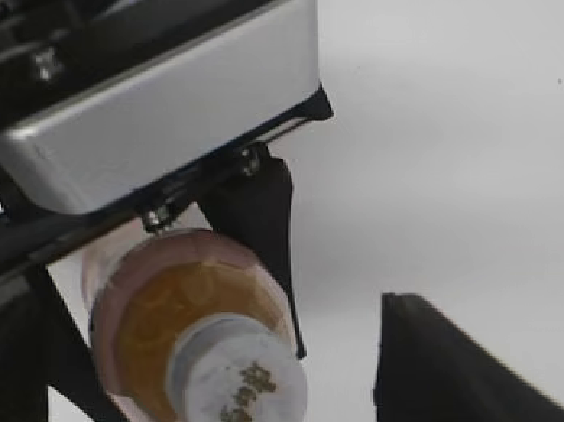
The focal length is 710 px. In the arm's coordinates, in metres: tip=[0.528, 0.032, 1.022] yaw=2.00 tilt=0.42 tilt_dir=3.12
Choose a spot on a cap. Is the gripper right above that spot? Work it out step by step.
Cap: pixel (236, 405)
Spot straight below the gripper: (155, 275)
Error right in the image ~ 0.012 m
Error up in the image ~ -0.023 m
Image right, in the arm's axes = (cos(yaw), sin(yaw)) = (cos(2.00), sin(2.00)) = (-0.416, 0.909)
Image up, in the arm's axes = (-sin(yaw), cos(yaw)) = (-0.909, -0.416)
Move = error right * image right + error up * image up = 0.012 * (-0.416, 0.909) + (-0.023) * (-0.909, -0.416) = (0.016, 0.020) m
Goal = tip + move = (0.528, 0.032) + (0.016, 0.020) = (0.544, 0.052) m
Length of the move = sqrt(0.016**2 + 0.020**2) = 0.026 m
Lined up (within 0.02 m)? 0.026 >= 0.02, so no
